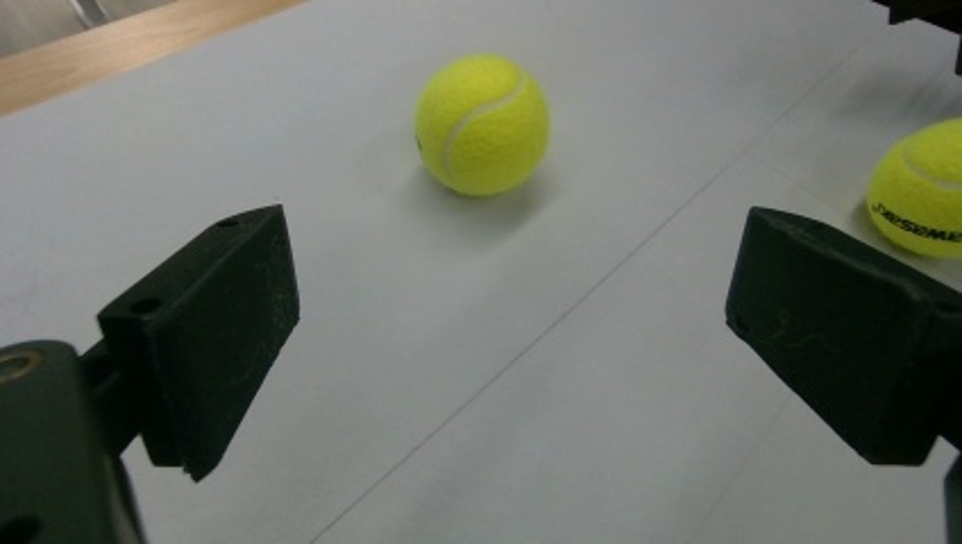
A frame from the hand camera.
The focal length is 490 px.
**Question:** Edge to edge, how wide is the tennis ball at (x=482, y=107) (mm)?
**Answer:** About 61 millimeters

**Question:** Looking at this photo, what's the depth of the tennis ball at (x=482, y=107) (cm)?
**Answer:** About 21.3 centimeters

